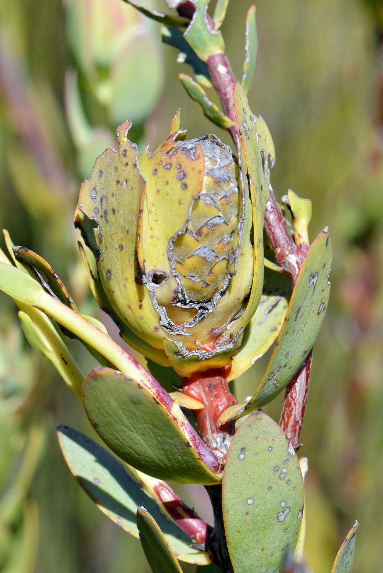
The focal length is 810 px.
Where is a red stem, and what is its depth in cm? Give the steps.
Pixel: (213, 408)
Edge pixels: (206, 372), (222, 463)
Apparent size = √((222 − 206)² + (463 − 372)²) = 92 px
Actual size ≈ 1.6 cm
Distance from the camera = focal length × actual size ÷ apparent size = 810 × 1.6 ÷ 92 = 14.1 cm
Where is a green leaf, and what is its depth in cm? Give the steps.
Pixel: (295, 327)
Edge pixels: (248, 413), (328, 229)
Apparent size = √((328 − 248)² + (413 − 229)²) = 201 px
Actual size ≈ 3.2 cm
Distance from the camera = focal length × actual size ÷ apparent size = 810 × 3.2 ÷ 201 = 12.9 cm
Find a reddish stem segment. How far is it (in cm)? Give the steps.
Pixel: (271, 228)
Edge pixels: (192, 4), (299, 437)
Apparent size = √((299 − 192)² + (437 − 4)²) = 446 px
Actual size ≈ 7.9 cm
Distance from the camera = focal length × actual size ÷ apparent size = 810 × 7.9 ÷ 446 = 14.3 cm
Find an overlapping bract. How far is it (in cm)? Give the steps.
Pixel: (176, 245)
Edge pixels: (176, 114), (194, 371)
Apparent size = √((194 − 176)² + (371 − 114)²) = 258 px
Actual size ≈ 4.1 cm
Distance from the camera = focal length × actual size ÷ apparent size = 810 × 4.1 ÷ 258 = 12.9 cm
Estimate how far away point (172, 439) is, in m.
0.12
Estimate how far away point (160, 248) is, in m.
0.13
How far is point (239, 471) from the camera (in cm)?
12.4
